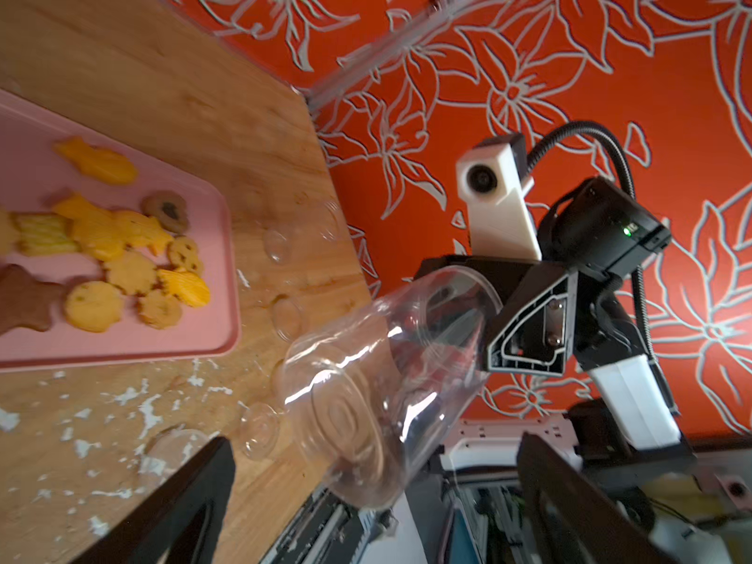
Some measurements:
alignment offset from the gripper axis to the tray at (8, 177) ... Left by 303mm, then up by 36mm.
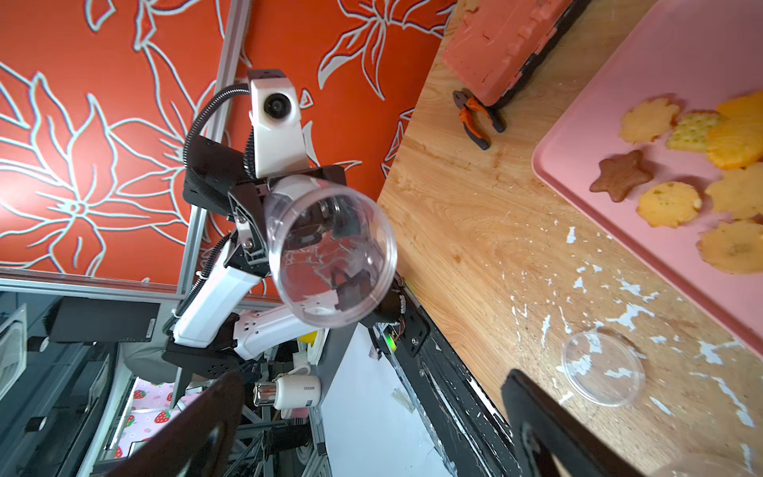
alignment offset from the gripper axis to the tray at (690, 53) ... Right by 312mm, then up by 117mm.
